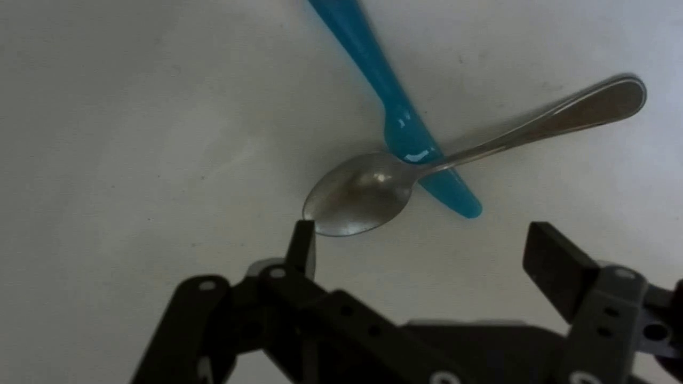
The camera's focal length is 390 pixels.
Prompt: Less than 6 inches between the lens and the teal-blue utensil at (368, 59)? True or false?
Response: false

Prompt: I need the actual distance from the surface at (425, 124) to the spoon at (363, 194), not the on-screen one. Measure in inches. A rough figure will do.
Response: The distance is about 2 inches.

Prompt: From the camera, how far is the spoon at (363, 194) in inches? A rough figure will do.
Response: Approximately 8 inches.

